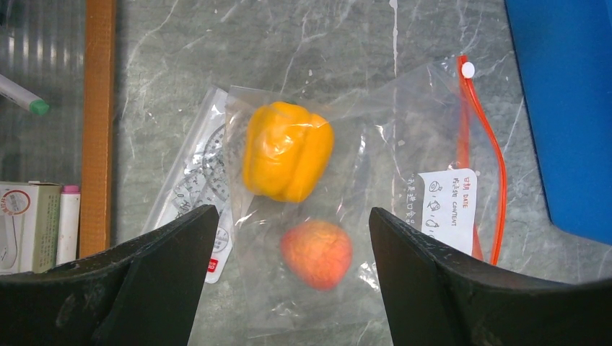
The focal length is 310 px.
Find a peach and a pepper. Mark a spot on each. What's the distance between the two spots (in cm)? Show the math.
Peach: pixel (315, 243), depth ≈ 27.5 cm
Pepper: pixel (289, 132), depth ≈ 25.1 cm
Gap in the image plane ≈ 9.6 cm
Depth gap = 27.5 - 25.1 = 2.4 cm
Distance = sqrt(gap in the image plane^2 + depth gap^2) = sqrt(9.6^2 + 2.4^2) = 9.9 cm
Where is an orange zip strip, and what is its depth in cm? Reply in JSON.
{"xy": [468, 91], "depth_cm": 31.1}
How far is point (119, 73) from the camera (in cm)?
28.2
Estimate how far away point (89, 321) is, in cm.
6.2
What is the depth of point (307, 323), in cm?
32.5
